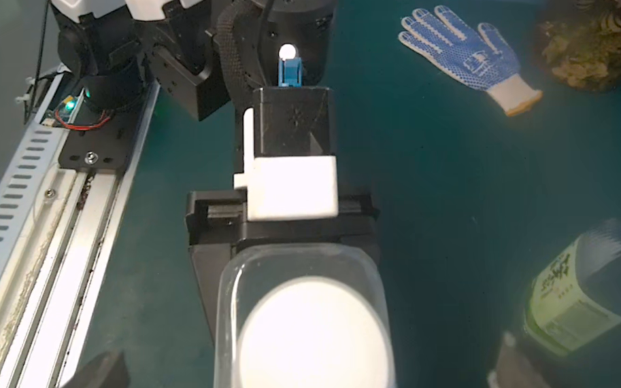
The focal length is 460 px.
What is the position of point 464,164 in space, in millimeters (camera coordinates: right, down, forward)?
(190, -38, 567)

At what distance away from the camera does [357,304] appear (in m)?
0.123

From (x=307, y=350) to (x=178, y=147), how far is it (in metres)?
0.450

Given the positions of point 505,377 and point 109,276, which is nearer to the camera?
point 505,377

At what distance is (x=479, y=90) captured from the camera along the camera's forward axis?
63.8 cm

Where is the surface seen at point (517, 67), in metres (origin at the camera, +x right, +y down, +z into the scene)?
(0.309, -0.178, 0.668)

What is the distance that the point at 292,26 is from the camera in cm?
24.8

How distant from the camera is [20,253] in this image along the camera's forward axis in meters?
0.451

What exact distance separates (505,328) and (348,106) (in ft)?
0.973

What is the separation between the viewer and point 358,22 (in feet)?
2.273

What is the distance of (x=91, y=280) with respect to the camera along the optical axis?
446 millimetres

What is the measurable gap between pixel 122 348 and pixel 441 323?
29.2cm

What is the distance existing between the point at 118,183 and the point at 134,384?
0.195 meters

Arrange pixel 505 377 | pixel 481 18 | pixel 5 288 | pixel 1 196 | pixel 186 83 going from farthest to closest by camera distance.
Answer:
pixel 481 18 > pixel 1 196 > pixel 5 288 > pixel 186 83 > pixel 505 377

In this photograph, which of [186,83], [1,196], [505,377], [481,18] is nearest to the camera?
[505,377]

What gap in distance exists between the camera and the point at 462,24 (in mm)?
712

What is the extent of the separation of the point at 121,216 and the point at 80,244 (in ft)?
0.146

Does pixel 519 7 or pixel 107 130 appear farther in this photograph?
pixel 519 7

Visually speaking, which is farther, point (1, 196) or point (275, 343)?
point (1, 196)

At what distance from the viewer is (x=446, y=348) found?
45.1cm

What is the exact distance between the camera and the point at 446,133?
1.937ft

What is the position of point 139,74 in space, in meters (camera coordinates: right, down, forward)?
(-0.198, -0.131, 0.515)

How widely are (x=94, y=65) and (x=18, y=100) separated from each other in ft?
0.548
